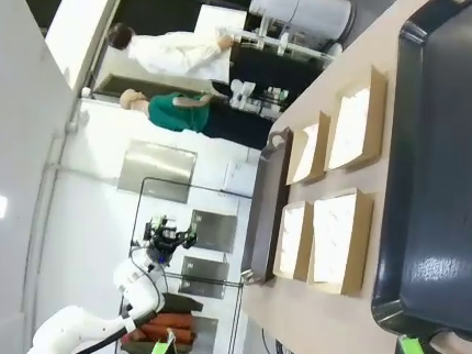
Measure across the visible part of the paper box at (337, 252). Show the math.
Real size ≈ 14.8 cm
Edge pixels: (332, 293), (345, 191)
Size in the image = √((345 - 332)² + (293 - 191)²) = 103 px
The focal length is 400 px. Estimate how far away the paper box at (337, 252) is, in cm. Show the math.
Depth = focal length · real size / size in the image = 400 · 14.8 / 103 = 57.5 cm
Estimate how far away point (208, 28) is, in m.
2.978
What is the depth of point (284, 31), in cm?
311.2
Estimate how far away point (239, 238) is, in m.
4.249
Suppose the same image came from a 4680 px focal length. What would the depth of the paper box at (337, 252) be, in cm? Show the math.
Depth = focal length · real size / size in the image = 4680 · 14.8 / 103 = 672.5 cm
